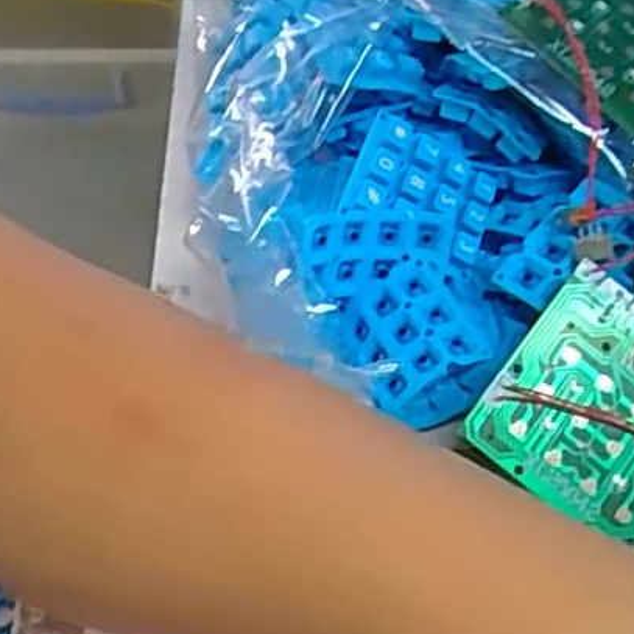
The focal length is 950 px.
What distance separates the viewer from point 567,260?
33.1 centimetres

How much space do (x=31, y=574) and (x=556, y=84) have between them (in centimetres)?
24.7

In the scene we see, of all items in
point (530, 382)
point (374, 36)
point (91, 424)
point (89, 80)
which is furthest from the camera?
point (89, 80)

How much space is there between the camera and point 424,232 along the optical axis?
34.9 centimetres

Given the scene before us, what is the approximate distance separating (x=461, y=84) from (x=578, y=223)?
0.091 m

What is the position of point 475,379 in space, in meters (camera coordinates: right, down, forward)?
(0.055, 0.022, 0.329)

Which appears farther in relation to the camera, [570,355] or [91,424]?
[570,355]

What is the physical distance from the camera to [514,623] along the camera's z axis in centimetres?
17.6

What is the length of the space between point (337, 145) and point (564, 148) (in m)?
0.103

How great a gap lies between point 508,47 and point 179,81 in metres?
0.176

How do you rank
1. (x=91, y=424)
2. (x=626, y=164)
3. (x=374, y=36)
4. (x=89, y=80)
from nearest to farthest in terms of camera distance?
(x=91, y=424), (x=626, y=164), (x=374, y=36), (x=89, y=80)

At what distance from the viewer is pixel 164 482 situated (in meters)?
0.213

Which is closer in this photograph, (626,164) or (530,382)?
(530,382)

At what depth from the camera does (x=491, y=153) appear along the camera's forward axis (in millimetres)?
378

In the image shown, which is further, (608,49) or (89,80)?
(89,80)

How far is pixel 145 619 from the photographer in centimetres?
22.8

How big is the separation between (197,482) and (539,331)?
5.72 inches

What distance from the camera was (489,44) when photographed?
351 millimetres

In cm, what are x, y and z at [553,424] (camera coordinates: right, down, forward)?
(7.6, 3.4, 30.3)

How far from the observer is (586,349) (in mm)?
311

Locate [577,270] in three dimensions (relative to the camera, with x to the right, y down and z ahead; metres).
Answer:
(0.088, -0.016, 0.316)

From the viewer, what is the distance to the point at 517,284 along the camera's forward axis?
33.7cm

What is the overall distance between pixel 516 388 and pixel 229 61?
19.0 centimetres
